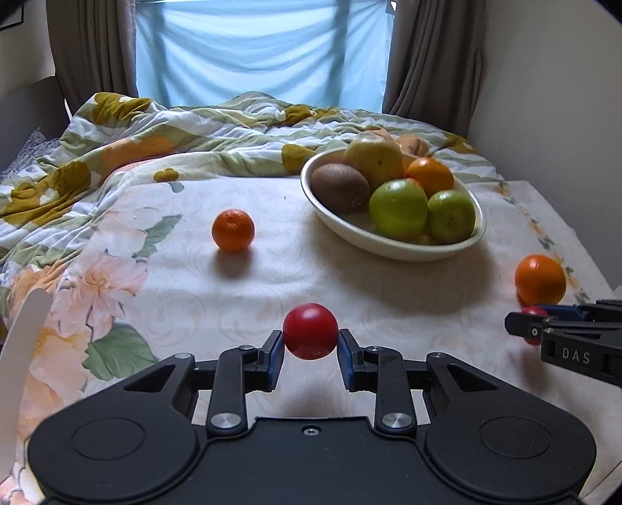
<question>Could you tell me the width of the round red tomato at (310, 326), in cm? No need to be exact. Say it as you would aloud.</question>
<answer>Three centimetres.</answer>
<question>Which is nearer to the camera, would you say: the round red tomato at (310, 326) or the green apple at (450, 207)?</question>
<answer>The round red tomato.</answer>
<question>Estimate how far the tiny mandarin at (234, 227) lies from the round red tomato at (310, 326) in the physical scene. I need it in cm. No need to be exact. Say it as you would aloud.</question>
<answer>Thirteen centimetres.</answer>
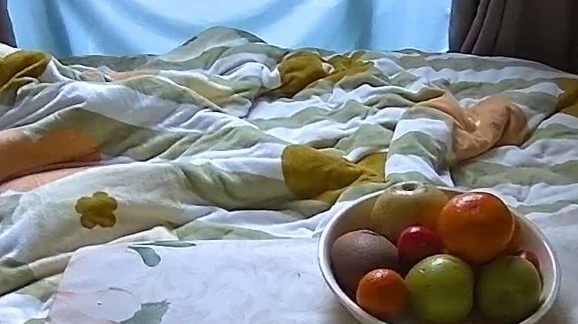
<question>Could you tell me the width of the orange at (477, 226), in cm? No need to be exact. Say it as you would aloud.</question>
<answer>Six centimetres.</answer>
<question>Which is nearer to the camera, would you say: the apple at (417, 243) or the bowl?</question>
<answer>The apple.</answer>
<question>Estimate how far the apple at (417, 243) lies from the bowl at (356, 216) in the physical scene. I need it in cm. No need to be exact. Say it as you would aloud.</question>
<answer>Nine centimetres.</answer>
